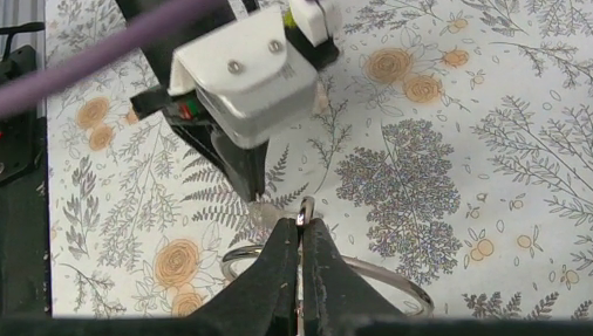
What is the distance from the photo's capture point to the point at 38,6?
67.2 cm

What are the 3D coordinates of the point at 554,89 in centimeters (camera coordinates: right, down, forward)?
(19.0, -5.8, 36.9)

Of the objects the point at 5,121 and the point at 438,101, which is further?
the point at 5,121

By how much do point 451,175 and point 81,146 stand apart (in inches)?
13.92

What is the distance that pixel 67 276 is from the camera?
0.42m

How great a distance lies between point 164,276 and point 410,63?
0.865 ft

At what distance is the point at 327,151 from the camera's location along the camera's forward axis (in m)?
0.41

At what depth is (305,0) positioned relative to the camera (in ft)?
0.65

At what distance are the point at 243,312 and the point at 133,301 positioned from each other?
34.2 centimetres

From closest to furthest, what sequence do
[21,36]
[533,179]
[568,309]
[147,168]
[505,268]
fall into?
[568,309] < [505,268] < [533,179] < [147,168] < [21,36]

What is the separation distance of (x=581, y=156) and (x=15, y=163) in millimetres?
505

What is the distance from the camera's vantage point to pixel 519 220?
1.079 feet

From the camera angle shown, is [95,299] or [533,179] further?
[95,299]

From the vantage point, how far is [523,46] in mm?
397

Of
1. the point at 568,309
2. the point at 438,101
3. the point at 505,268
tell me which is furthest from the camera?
the point at 438,101

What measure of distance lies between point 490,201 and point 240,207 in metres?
0.19

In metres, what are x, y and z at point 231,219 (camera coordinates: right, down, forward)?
(-0.051, 0.041, 0.401)

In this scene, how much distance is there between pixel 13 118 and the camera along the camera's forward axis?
0.55 meters

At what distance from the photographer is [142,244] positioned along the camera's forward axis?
1.369 feet

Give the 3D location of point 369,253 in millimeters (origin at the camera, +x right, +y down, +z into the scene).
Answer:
(51, 59, 351)

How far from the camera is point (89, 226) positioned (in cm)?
44.5

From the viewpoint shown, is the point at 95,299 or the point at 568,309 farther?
the point at 95,299

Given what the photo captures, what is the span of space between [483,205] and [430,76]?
4.81 inches
